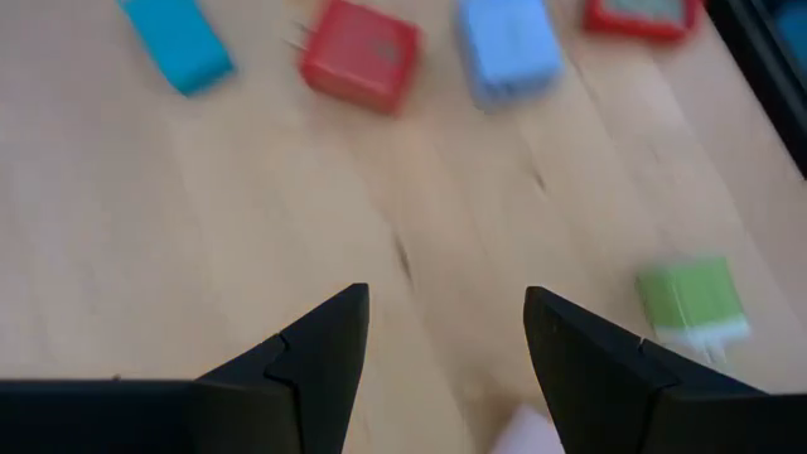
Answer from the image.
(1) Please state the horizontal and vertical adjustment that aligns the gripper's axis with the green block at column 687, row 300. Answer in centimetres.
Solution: Right: 12.3 centimetres, down: 4.2 centimetres
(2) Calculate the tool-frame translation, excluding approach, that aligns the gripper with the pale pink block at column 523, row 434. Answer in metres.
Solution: Right: 0.050 metres, down: 0.116 metres
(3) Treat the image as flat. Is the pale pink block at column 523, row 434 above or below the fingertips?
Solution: Below
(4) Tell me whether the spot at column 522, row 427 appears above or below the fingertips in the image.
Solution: Below
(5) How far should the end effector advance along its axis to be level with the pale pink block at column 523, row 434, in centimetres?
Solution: 6.6 centimetres
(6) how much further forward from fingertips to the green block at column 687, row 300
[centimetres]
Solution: 7.4 centimetres
